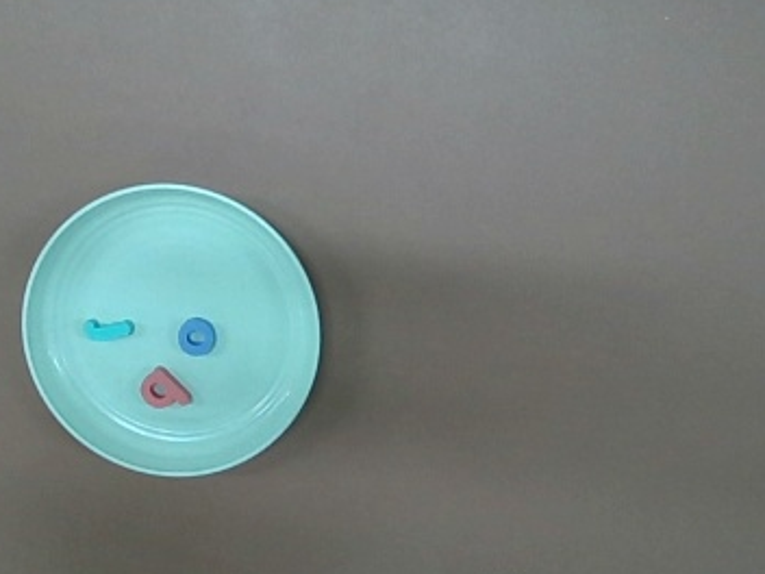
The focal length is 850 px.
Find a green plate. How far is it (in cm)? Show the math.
Location: (155, 259)
Edges: (22, 330), (318, 330)
Apparent span = 318 - 22 = 296 px
True span ≈ 19.5 cm
Depth = focal length × true span / apparent span = 850 × 19.5 / 296 = 56.0 cm
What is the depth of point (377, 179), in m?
0.545
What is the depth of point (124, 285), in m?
0.565
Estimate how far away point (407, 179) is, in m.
0.543
